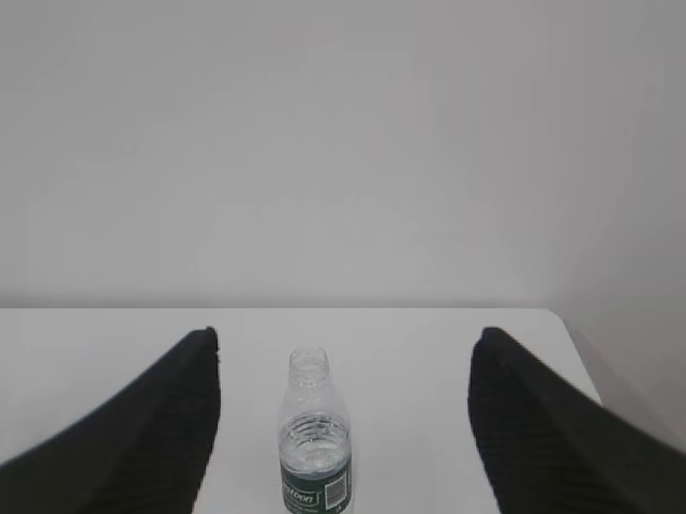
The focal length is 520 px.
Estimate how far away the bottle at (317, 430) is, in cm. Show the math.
Actual span ~ 5.7 cm
Edge pixels: (278, 432), (349, 429)
Apparent span = sqrt((349 - 278)**2 + (432 - 429)**2) = 71 px
Distance = focal length * actual span / apparent span = 520 * 5.7 / 71 = 41.7 cm
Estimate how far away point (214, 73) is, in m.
0.572
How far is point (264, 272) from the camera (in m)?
0.715
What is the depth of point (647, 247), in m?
0.650
